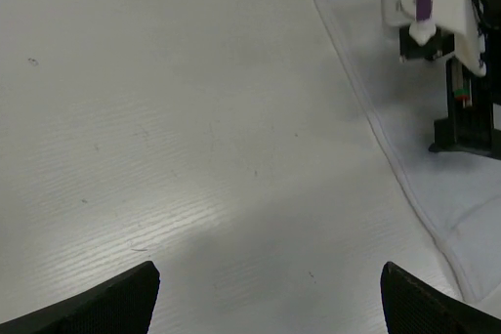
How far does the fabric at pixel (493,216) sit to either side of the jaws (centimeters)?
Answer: Right 22 centimeters
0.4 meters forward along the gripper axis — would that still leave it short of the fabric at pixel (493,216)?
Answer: Nope
